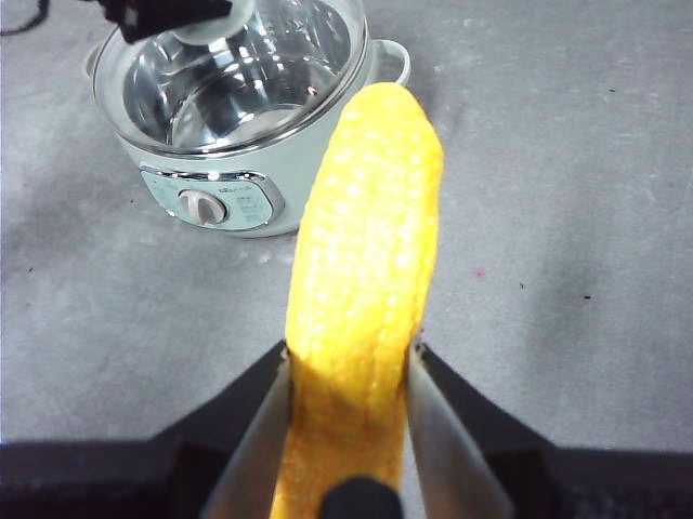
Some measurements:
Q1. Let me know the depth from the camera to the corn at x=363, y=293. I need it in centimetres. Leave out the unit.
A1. 11

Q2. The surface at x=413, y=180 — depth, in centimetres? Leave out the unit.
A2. 12

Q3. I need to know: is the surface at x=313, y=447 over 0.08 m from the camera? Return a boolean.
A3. true

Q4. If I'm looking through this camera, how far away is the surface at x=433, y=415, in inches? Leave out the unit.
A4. 4

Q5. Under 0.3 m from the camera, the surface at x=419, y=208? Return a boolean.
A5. true

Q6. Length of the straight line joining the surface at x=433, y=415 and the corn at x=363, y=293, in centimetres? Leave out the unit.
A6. 3

